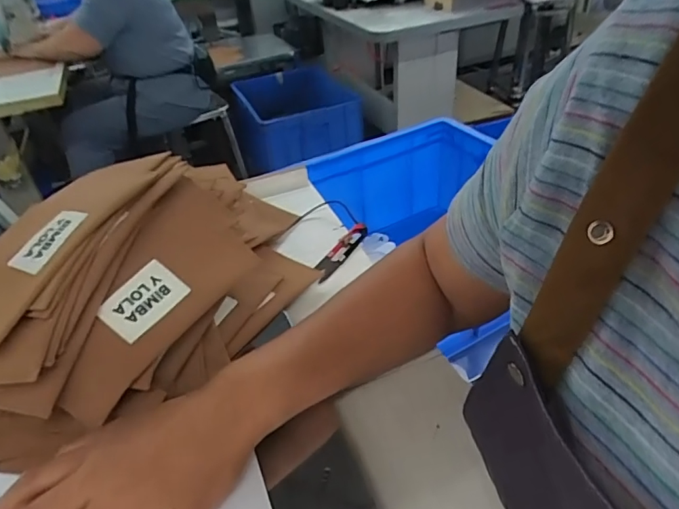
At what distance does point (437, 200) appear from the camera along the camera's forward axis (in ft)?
3.335

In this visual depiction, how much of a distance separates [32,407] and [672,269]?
1.224 ft

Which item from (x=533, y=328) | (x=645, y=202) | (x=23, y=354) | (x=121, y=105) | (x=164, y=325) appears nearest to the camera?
(x=645, y=202)

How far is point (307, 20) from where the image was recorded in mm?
2595

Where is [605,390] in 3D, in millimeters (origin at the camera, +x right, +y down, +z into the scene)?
(117, 60, 216)

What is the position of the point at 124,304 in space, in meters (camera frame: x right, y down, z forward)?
(-0.160, 0.037, 0.363)

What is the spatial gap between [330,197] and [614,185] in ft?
2.305

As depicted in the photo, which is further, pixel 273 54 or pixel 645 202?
pixel 273 54

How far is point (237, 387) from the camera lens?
12.94 inches

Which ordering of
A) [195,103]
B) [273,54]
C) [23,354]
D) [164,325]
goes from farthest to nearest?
1. [273,54]
2. [195,103]
3. [164,325]
4. [23,354]

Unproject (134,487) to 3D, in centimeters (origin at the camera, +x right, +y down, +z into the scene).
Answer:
(-12.1, 13.7, 28.7)

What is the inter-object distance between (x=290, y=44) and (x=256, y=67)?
233 mm

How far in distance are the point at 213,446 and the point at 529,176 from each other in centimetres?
24.6

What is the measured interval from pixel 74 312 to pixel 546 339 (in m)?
0.306

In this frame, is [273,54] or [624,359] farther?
[273,54]

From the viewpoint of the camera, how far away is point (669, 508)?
19.3 cm

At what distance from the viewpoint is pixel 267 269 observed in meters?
0.490

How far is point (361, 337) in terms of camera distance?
15.06 inches

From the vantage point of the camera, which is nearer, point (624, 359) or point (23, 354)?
point (624, 359)

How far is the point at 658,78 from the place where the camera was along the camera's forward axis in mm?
199

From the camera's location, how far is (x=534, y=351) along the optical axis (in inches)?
9.41

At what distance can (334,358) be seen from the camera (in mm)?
361

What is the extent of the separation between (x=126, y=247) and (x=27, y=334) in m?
0.090
